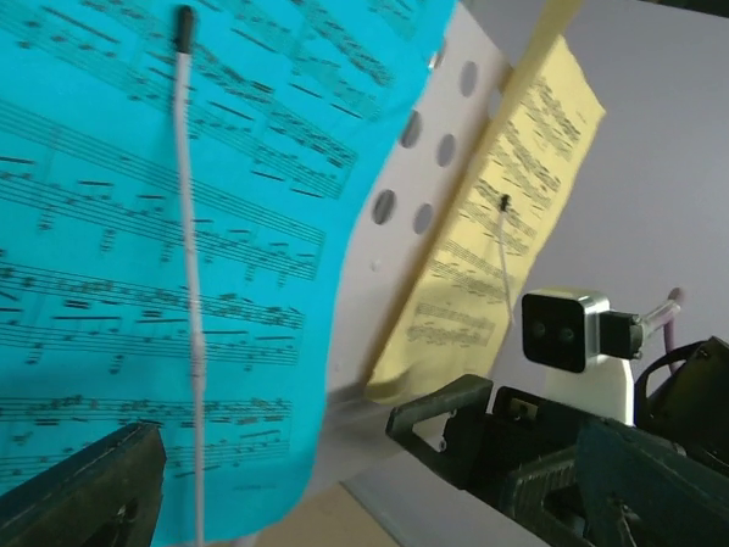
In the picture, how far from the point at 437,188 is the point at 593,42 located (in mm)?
694

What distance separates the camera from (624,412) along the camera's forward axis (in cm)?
24.2

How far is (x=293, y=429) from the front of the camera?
0.215 m

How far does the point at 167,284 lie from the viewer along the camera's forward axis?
0.159 metres

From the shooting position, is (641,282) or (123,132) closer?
(123,132)

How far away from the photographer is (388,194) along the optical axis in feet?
0.845

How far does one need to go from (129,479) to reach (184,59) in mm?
117

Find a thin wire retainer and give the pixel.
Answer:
(192, 289)

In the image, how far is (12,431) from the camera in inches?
5.23

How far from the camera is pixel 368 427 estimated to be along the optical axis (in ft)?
1.045

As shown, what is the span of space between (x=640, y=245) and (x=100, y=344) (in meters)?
0.802

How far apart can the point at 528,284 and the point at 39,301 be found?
31.69 inches

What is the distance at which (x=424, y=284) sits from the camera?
31.5cm

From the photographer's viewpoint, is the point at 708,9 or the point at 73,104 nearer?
the point at 73,104

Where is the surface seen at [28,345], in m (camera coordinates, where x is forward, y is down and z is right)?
(0.132, 0.020, -0.094)

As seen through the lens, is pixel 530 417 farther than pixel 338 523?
No

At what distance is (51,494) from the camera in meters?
0.064

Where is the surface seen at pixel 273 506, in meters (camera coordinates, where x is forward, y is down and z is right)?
(0.213, 0.105, -0.041)
